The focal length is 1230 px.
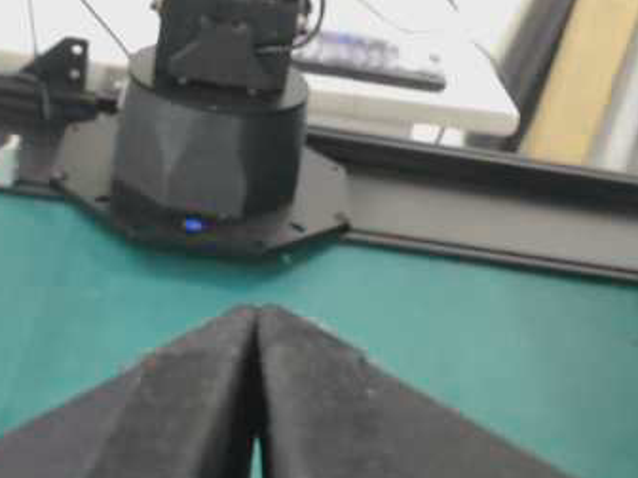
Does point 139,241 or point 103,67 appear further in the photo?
point 103,67

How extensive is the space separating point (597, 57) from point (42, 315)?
204.2cm

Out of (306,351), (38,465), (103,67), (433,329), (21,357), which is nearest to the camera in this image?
(38,465)

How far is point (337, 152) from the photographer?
36.33 inches

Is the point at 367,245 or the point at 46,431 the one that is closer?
the point at 46,431

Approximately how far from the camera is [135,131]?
2.509ft

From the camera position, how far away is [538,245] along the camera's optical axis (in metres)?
0.862

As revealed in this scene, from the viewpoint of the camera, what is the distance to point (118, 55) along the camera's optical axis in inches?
41.71

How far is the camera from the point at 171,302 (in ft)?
2.329

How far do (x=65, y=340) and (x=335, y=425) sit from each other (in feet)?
1.858

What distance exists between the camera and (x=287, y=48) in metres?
0.746

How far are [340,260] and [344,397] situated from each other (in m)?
0.679

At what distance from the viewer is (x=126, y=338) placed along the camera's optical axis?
0.668 meters

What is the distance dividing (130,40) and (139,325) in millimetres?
493

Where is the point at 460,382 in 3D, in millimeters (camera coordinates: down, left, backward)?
(81, -80, -695)

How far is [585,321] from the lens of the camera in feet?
2.578

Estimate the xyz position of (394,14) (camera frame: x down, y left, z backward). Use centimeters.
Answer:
(-25.8, -8.6, -143.4)

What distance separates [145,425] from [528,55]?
8.399 ft

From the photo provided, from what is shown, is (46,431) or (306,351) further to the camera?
(306,351)

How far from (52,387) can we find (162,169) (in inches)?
7.43

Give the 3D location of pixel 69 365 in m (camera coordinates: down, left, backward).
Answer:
(0.066, 0.130, -0.636)

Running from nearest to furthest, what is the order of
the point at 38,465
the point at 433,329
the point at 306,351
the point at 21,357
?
the point at 38,465
the point at 306,351
the point at 21,357
the point at 433,329

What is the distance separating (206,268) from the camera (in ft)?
2.460
